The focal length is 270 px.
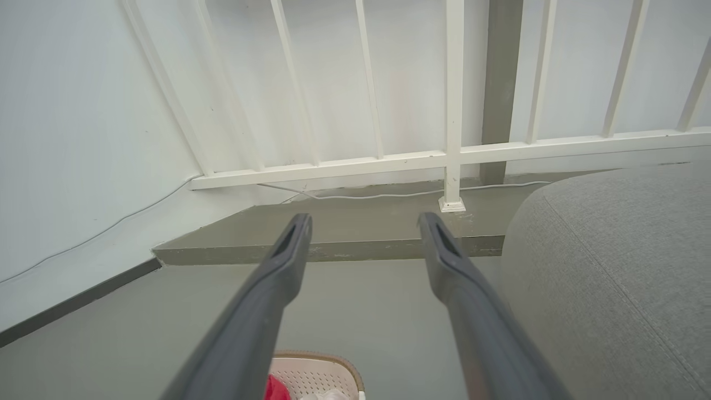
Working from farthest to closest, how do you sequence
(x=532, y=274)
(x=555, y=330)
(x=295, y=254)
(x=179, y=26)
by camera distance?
1. (x=179, y=26)
2. (x=532, y=274)
3. (x=555, y=330)
4. (x=295, y=254)

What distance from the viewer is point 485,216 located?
78.4 cm

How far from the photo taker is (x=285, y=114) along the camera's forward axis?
1.01m

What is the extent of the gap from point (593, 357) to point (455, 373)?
292mm

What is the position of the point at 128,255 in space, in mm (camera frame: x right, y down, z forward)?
(-764, 193, 887)

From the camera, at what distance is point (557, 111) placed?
2.750 feet

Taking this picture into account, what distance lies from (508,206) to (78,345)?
128.0 centimetres

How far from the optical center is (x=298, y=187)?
108.8cm

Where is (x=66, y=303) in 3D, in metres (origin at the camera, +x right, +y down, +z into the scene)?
(-0.924, 0.336, 0.816)

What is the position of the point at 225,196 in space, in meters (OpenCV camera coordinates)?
(-0.487, -0.007, 1.009)

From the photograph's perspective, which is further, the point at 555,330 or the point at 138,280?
the point at 138,280

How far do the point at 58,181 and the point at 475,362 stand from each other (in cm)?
108.7

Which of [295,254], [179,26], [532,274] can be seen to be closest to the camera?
[295,254]

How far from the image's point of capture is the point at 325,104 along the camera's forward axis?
974 mm

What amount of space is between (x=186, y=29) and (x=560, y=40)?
1.08m

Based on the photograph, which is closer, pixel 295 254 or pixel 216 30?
pixel 295 254

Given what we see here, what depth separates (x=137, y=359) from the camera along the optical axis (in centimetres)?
64.0

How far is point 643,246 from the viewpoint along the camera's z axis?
0.28m

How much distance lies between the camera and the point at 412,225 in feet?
2.64

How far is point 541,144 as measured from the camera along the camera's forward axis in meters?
0.71

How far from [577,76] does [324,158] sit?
858mm

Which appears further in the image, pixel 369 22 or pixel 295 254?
pixel 369 22

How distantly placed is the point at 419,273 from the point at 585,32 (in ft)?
2.64
